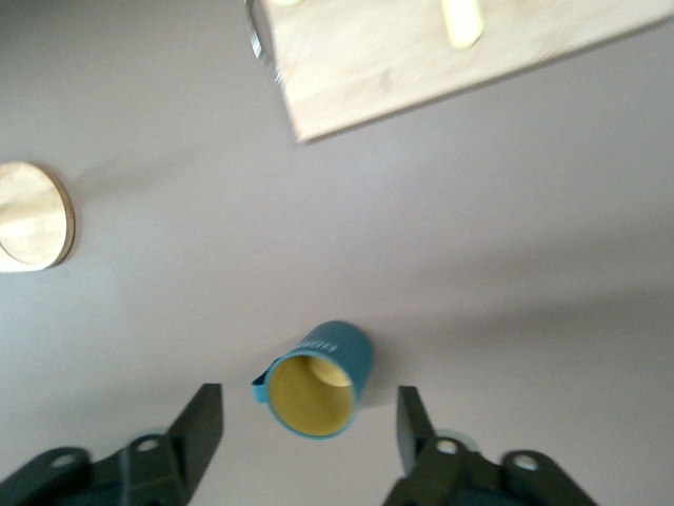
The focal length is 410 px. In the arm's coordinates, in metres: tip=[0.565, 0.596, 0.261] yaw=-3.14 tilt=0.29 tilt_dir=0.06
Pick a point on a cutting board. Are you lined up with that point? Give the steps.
Cutting board: at (359, 60)
Going straight down, the gripper lands at: (401, 280)
Offset right in the image ≈ -0.036 m
Offset up in the image ≈ 0.207 m
Image right, in the arm's axes = (cos(yaw), sin(yaw)) = (cos(-3.14), sin(-3.14)) = (-1.000, -0.002)
Image up, in the arm's axes = (-sin(yaw), cos(yaw)) = (0.002, -1.000)
Move = offset right * image right + offset up * image up = -0.036 * (-1.000, -0.002) + 0.207 * (0.002, -1.000) = (0.036, -0.207) m
Goal = tip + move = (0.565, 0.596) + (0.036, -0.207) = (0.601, 0.389) m
Distance to move = sqrt(0.036^2 + (-0.207)^2) = 0.210 m
Lined up (within 0.02 m)? 0.210 >= 0.02, so no
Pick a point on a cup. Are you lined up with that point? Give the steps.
Cup: at (310, 387)
Going straight down, the gripper lands at: (401, 280)
Offset right in the image ≈ -0.083 m
Offset up in the image ≈ -0.104 m
Image right, in the arm's axes = (cos(yaw), sin(yaw)) = (cos(-3.14), sin(-3.14)) = (-1.000, -0.002)
Image up, in the arm's axes = (-sin(yaw), cos(yaw)) = (0.002, -1.000)
Move = offset right * image right + offset up * image up = -0.083 * (-1.000, -0.002) + (-0.104) * (0.002, -1.000) = (0.083, 0.104) m
Goal = tip + move = (0.565, 0.596) + (0.083, 0.104) = (0.648, 0.700) m
Distance to move = sqrt(0.083^2 + 0.104^2) = 0.133 m
Lined up (within 0.02 m)? 0.133 >= 0.02, so no
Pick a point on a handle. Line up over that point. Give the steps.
Handle: at (256, 42)
Going straight down, the gripper lands at: (401, 280)
Offset right in the image ≈ -0.141 m
Offset up in the image ≈ 0.236 m
Image right, in the arm's axes = (cos(yaw), sin(yaw)) = (cos(-3.14), sin(-3.14)) = (-1.000, -0.002)
Image up, in the arm's axes = (-sin(yaw), cos(yaw)) = (0.002, -1.000)
Move = offset right * image right + offset up * image up = -0.141 * (-1.000, -0.002) + 0.236 * (0.002, -1.000) = (0.141, -0.236) m
Goal = tip + move = (0.565, 0.596) + (0.141, -0.236) = (0.706, 0.360) m
Distance to move = sqrt(0.141^2 + (-0.236)^2) = 0.275 m
Lined up before moving (within 0.02 m)? 0.275 >= 0.02, so no
